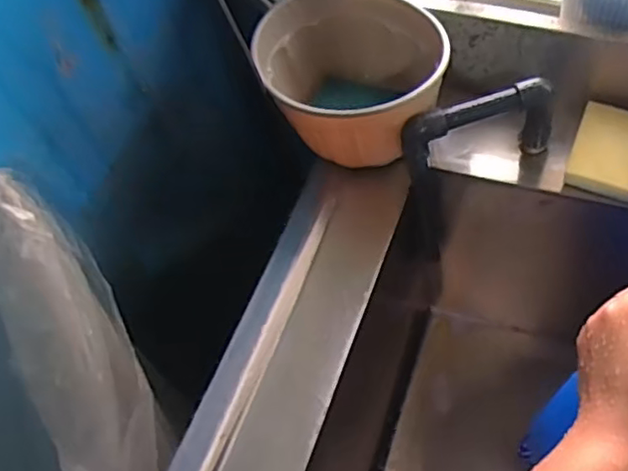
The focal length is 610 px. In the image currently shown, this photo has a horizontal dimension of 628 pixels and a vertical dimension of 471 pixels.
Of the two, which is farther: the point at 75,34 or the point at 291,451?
the point at 75,34

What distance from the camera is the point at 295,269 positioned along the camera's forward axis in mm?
578

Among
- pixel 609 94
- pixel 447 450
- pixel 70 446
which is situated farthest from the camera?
pixel 447 450

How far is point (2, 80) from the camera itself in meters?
0.513

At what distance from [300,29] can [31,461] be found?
0.481 meters

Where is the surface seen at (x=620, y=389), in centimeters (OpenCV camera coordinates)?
(17.4, 8.9, 31.5)

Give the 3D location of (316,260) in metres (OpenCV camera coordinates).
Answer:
(0.008, 0.023, 0.580)

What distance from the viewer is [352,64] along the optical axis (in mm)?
667

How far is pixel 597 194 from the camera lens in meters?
0.552

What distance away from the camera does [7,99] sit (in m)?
0.521

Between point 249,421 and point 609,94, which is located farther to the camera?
point 609,94

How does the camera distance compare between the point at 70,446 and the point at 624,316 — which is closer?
the point at 624,316

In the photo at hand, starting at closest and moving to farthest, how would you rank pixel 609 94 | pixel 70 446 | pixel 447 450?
pixel 70 446 → pixel 609 94 → pixel 447 450

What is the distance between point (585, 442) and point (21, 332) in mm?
432

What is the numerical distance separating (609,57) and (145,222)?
529mm

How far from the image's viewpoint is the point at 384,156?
58.0 cm

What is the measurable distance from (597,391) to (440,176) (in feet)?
1.097

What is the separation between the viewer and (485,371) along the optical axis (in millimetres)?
827

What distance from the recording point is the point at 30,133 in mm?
547

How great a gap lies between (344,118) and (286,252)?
0.136m

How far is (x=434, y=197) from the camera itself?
64.1 centimetres

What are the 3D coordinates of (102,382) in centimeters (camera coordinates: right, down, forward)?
(-16.1, 12.0, 55.4)

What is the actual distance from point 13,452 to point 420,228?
0.421 metres
